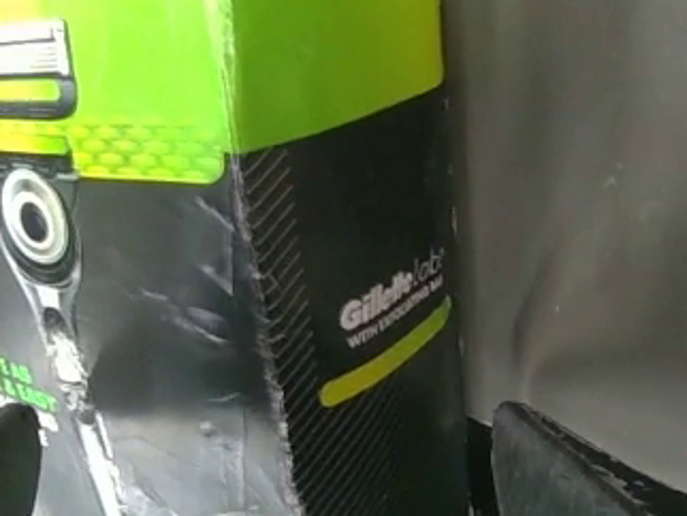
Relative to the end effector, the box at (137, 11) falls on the left.
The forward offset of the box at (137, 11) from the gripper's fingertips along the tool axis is 1.8 cm.
